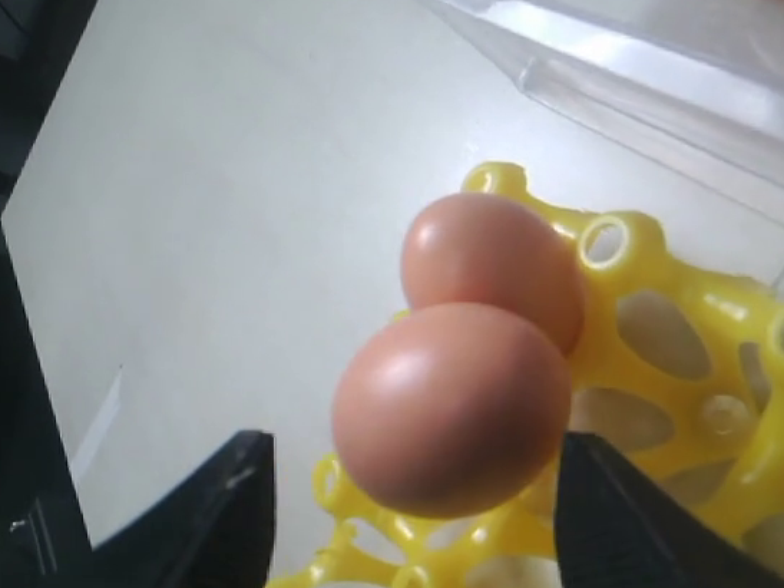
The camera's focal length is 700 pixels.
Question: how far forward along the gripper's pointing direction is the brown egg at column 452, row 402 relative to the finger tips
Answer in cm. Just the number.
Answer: 0.8

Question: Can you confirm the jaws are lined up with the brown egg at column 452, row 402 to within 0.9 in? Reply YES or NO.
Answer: YES

